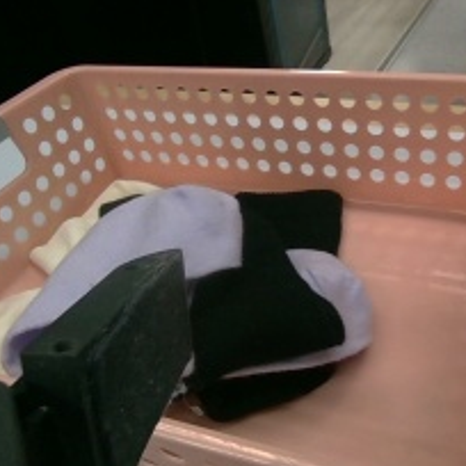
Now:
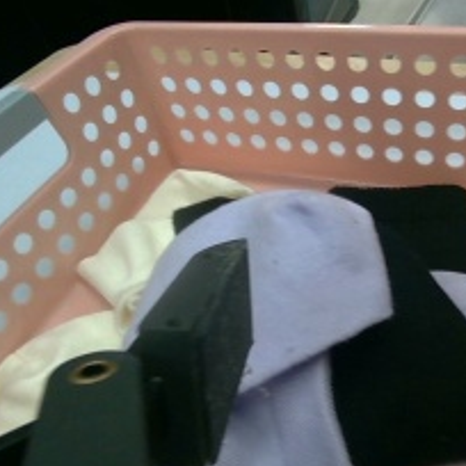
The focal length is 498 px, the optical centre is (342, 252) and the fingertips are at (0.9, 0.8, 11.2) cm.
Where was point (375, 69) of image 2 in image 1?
[262, 101]
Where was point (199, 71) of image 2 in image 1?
[135, 104]
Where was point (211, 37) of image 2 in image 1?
[142, 78]
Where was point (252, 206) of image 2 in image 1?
[153, 196]
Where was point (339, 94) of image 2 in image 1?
[239, 121]
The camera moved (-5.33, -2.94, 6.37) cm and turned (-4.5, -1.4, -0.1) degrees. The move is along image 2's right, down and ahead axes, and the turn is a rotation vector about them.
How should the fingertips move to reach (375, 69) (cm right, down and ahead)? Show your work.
Match in image 1: (262, 101)
Lens distortion: small
Corrected for the turn = (262, 101) rotated by (4.5, 1.4, 0.1) degrees = (273, 58)
Parallax in x = 273 - 375 = -102 px
Pixels from centre = 273 - 342 = -69 px
Depth = (focal length · move right - pixels from centre · move ahead) / parallax = (498 · (-5.33) - (-69) · 6.37) / (-102) = (-2654.34 - (-439.53)) / (-102) = -2214.81 / (-102) = 21.7 cm
Right of the camera = (x - centre x) · depth / focal length = (375 - 342) · 21.7 / 498 = 1.4 cm
Down from the camera = (y - centre y) · depth / focal length = (69 - 252) · 21.7 / 498 = -8.0 cm
Offset = (right, down, depth) - fingertips = (1.4, -8.0, 21.7) - (0.9, 0.8, 11.2) = (0.5, -8.8, 10.5) cm
Between the fingers? no
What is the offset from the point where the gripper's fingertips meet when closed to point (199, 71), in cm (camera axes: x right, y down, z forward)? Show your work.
Match in image 1: (135, 104)
Lens distortion: small
Corrected for the turn = (135, 104) rotated by (4.5, 1.4, 0.1) degrees = (144, 62)
Parallax in x = 144 - 199 = -55 px
Pixels from centre = 144 - 342 = -198 px
Depth = (focal length · move right - pixels from centre · move ahead) / parallax = (498 · (-5.33) - (-198) · 6.37) / (-55) = (-2654.34 - (-1261.26)) / (-55) = -1393.08 / (-55) = 25.3 cm
Right of the camera = (x - centre x) · depth / focal length = (199 - 342) · 25.3 / 498 = -7.3 cm
Down from the camera = (y - centre y) · depth / focal length = (71 - 252) · 25.3 / 498 = -9.2 cm
Offset = (right, down, depth) - fingertips = (-7.3, -9.2, 25.3) - (0.9, 0.8, 11.2) = (-8.2, -10.0, 14.1) cm
Between the fingers? no
